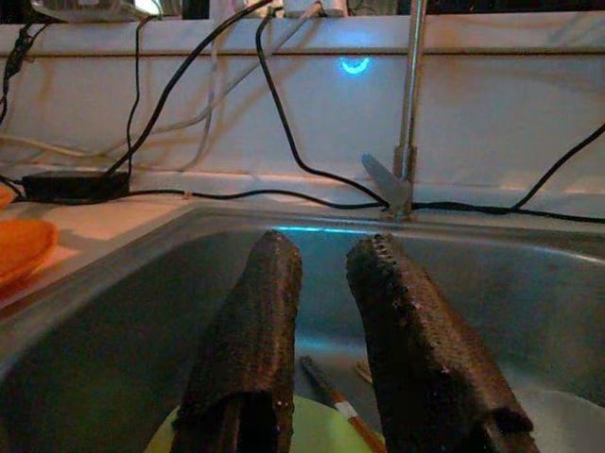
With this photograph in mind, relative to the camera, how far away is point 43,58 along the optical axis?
537 millimetres

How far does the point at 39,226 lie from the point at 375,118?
38.1cm

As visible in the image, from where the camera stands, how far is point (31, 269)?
284 millimetres

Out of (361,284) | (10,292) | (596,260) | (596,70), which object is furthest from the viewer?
(596,70)

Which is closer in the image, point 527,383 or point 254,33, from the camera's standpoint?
point 527,383

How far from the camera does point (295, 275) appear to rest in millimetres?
82

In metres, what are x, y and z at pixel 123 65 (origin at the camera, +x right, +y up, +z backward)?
(-0.242, 0.212, -0.512)

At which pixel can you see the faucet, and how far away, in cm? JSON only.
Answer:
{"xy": [409, 113], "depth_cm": 42.4}

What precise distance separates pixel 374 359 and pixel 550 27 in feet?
1.546

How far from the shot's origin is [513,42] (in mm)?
411

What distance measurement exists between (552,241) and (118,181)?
54.9 cm

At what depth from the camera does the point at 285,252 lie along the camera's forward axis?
0.086 meters

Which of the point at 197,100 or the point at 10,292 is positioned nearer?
the point at 10,292

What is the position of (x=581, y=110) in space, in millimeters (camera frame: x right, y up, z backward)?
(323, 127, -433)

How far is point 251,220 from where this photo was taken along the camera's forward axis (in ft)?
1.499

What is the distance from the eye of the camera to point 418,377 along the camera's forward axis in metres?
0.063

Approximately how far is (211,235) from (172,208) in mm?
111

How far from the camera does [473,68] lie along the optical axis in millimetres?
440
